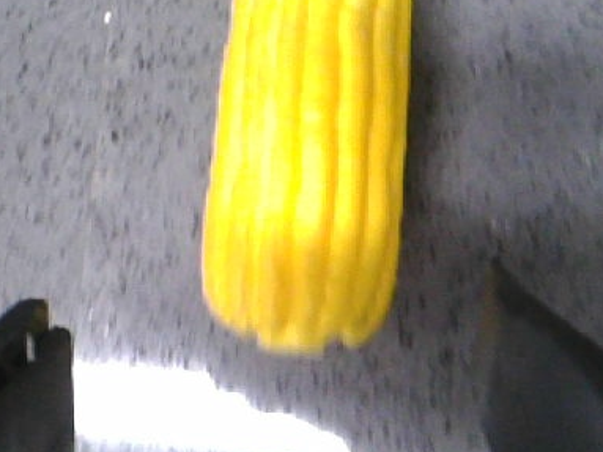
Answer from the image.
(1) Robot, how far are your fingertips from the corn at (301, 222) in cm?
Solution: 7.2
